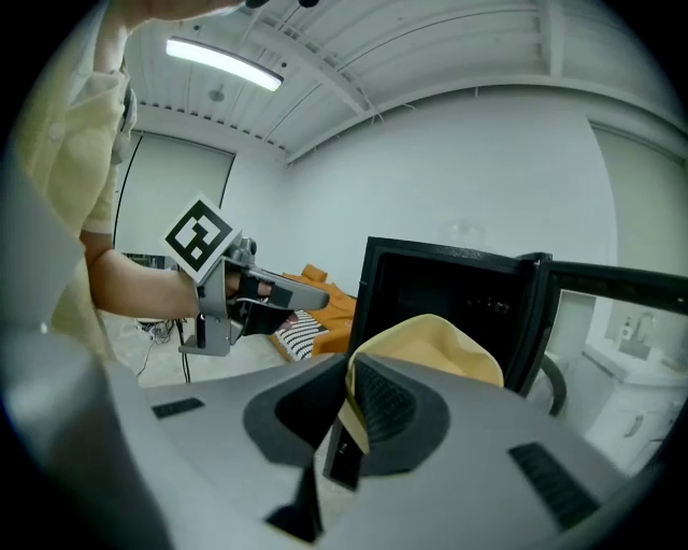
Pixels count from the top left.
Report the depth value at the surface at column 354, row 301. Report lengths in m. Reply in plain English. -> The surface at column 354, row 301 sits about 1.37 m away.
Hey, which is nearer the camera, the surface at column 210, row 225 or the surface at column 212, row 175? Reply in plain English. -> Looks like the surface at column 210, row 225.
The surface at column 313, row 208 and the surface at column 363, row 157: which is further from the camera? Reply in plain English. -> The surface at column 313, row 208 is further away.
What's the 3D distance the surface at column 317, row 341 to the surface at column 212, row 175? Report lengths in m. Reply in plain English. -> Looks like 3.07 m.
